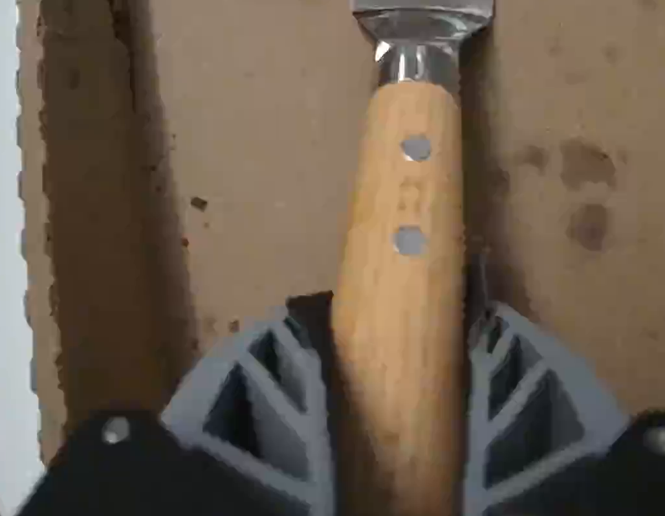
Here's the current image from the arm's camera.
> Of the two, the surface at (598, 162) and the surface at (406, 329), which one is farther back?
The surface at (598, 162), it's more distant.
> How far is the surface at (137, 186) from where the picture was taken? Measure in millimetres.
About 168 mm.
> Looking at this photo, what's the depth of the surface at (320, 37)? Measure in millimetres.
About 179 mm from the camera.
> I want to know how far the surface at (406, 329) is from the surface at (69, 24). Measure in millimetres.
About 117 mm apart.
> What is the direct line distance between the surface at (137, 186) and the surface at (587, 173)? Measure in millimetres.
About 119 mm.
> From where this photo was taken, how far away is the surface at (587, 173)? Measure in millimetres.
The surface at (587, 173) sits about 158 mm away.
